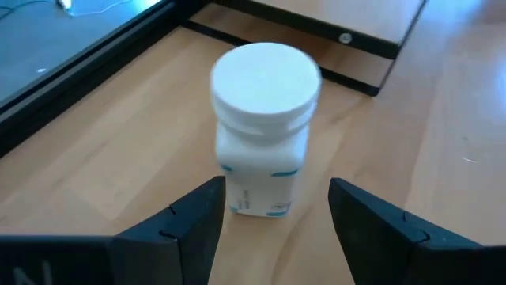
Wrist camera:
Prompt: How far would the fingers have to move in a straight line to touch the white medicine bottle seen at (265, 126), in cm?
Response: approx. 3.6 centimeters

